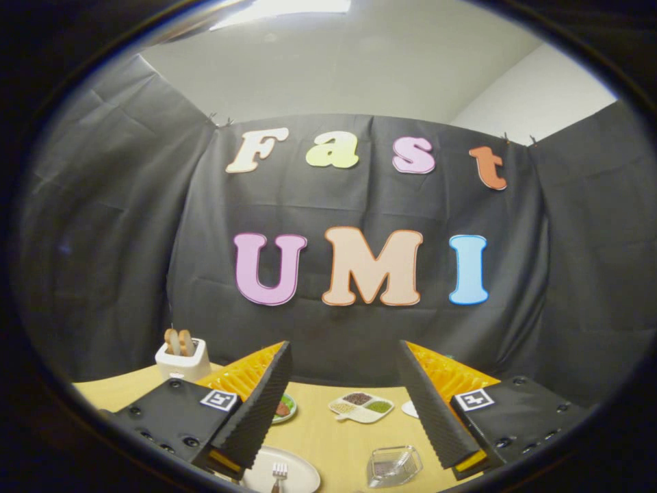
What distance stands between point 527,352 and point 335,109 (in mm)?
2893

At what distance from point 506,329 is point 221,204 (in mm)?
1398

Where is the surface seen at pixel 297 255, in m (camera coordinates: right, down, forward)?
(-0.118, 0.036, 0.843)

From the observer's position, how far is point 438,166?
35.49 inches

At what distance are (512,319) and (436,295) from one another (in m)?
0.373

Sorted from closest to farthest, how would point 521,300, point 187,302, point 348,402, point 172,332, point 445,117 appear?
point 172,332 < point 348,402 < point 521,300 < point 187,302 < point 445,117

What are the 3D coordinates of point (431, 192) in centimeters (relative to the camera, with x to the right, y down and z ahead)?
(43.8, -27.6, 87.2)

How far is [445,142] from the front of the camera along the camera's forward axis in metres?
0.933

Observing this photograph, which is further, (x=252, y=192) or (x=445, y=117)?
(x=445, y=117)

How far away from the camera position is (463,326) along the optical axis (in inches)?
27.03

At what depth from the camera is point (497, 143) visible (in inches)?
34.36

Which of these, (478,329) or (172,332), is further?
(478,329)

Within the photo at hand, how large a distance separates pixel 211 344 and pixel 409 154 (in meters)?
1.340

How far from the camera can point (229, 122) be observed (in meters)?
1.172

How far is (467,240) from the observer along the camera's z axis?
0.773 m

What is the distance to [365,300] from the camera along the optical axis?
778 millimetres

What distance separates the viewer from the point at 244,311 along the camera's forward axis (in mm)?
815

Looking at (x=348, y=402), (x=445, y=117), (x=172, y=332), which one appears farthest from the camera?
(x=445, y=117)

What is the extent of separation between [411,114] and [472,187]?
6.522 feet

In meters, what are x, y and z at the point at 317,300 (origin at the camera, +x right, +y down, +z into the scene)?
(-0.042, 0.227, 0.800)

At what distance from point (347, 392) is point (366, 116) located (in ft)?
5.030

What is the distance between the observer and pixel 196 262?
885 mm

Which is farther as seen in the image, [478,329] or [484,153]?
[484,153]
